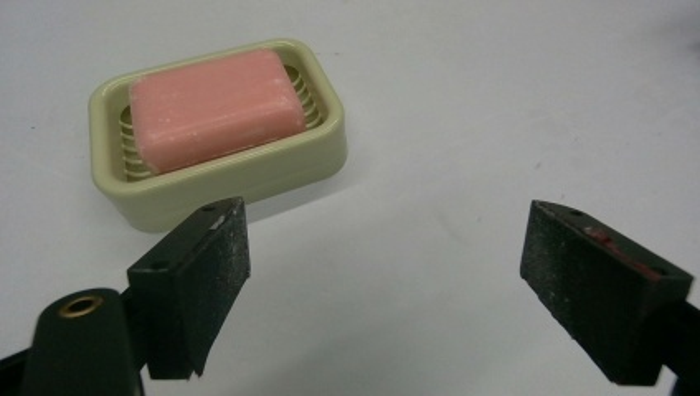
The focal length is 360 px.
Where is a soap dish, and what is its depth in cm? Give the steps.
Position in the image: (297, 160)
Endpoints: (93, 169), (333, 91)
Size in the image = sqrt((333 - 93)^2 + (169 - 91)^2) = 252 px
Actual size ≈ 12.0 cm
Distance = focal length * actual size / size in the image = 360 * 12.0 / 252 = 17.1 cm
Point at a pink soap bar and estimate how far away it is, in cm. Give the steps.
Position in the image: (217, 106)
Endpoints: (135, 128), (293, 88)
Size in the image = sqrt((293 - 135)^2 + (128 - 88)^2) = 163 px
Actual size ≈ 7.3 cm
Distance = focal length * actual size / size in the image = 360 * 7.3 / 163 = 16.1 cm
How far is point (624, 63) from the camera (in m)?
0.260
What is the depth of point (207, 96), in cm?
16.8
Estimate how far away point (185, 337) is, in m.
0.065
